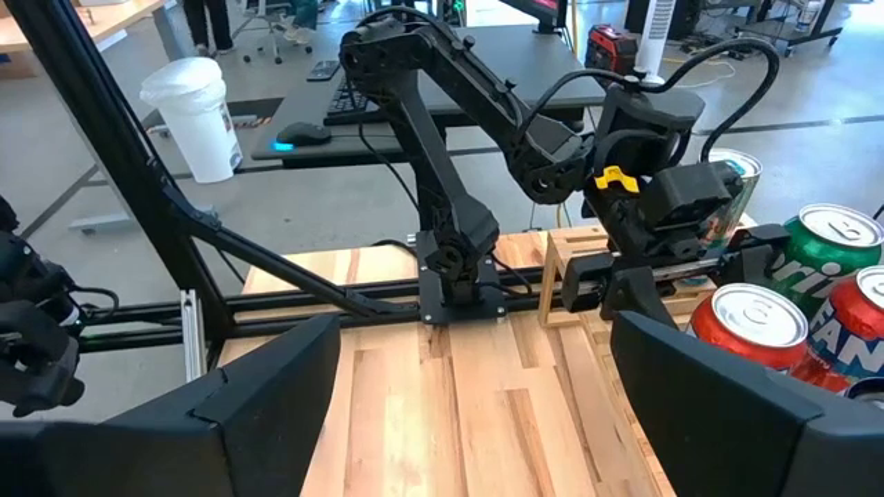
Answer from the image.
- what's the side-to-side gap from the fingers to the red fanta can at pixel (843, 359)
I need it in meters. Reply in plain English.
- Measured left/right from the fingertips, the red fanta can at pixel (843, 359) sits 0.272 m right.
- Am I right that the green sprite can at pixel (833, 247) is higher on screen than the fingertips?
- Yes.
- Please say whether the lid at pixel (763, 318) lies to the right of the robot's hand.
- Yes.
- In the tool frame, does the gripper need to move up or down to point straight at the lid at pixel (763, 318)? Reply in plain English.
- In the gripper's own frame, the vertical direction toward the lid at pixel (763, 318) is down.
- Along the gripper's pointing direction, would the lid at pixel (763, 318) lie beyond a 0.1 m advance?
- Yes.
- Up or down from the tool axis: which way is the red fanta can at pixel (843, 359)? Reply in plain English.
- To aim directly at the red fanta can at pixel (843, 359), the end effector must shift, in its own frame, down.
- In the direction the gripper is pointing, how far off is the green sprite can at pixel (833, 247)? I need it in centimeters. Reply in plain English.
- In the pointing direction, the distance still to close between the jaws and the green sprite can at pixel (833, 247) is 21.8 cm.
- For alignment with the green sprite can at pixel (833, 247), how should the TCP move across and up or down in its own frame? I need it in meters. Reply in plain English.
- To line the gripper up with the green sprite can at pixel (833, 247) in its own frame, it should move 0.286 m right and 0.059 m down.
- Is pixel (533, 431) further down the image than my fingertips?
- Yes.
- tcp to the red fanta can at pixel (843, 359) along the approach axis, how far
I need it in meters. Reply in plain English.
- Along the gripper's pointing direction, the red fanta can at pixel (843, 359) lies ahead of the fingertips by 0.168 m.
